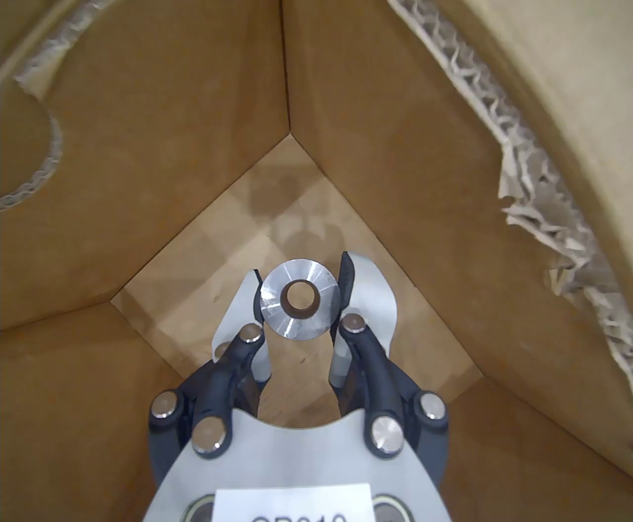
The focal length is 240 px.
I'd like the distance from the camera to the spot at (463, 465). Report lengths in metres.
0.173
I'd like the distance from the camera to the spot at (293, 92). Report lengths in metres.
0.138
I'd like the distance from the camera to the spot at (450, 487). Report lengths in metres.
0.166
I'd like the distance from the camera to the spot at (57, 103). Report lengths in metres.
0.064
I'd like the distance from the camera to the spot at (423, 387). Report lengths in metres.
0.222
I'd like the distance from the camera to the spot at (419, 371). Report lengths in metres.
0.221
